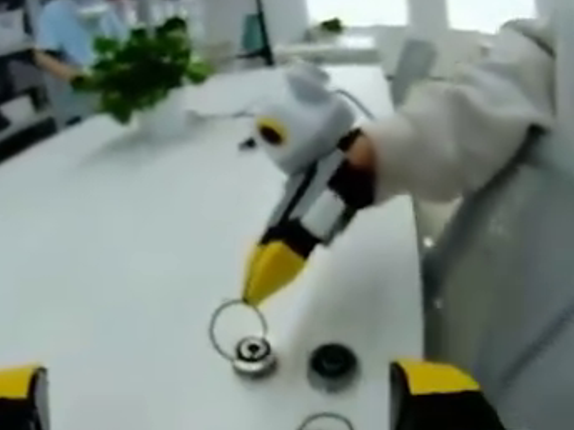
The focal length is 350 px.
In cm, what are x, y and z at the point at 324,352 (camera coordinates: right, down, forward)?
(3.5, 11.4, 28.2)

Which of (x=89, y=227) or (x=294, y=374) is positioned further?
(x=89, y=227)

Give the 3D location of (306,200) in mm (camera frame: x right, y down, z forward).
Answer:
(15, -11, 267)

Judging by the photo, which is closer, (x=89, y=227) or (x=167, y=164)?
(x=89, y=227)

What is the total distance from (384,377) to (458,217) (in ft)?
0.65

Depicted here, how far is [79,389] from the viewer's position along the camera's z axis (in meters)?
0.26

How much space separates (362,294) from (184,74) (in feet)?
2.29

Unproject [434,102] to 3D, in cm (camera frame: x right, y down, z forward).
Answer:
(14.3, -10.2, 30.3)

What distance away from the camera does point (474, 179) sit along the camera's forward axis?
1.037 feet

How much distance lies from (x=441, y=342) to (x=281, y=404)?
0.17 m

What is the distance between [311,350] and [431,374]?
0.711ft

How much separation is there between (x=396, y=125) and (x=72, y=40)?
5.568 ft

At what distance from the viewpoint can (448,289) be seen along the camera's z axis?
350 millimetres

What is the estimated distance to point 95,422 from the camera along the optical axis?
22.8cm

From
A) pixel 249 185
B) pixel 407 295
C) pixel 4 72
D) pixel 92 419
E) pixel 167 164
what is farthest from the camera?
pixel 4 72

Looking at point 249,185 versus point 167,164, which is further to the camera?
point 167,164

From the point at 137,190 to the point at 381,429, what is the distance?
0.57 m

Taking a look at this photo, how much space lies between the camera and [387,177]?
30.3cm

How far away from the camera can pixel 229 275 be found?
0.40 m

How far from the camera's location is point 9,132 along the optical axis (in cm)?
174.6

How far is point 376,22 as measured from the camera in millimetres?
4343

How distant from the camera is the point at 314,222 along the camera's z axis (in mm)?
252

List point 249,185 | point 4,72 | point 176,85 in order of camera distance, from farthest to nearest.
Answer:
point 4,72 → point 176,85 → point 249,185
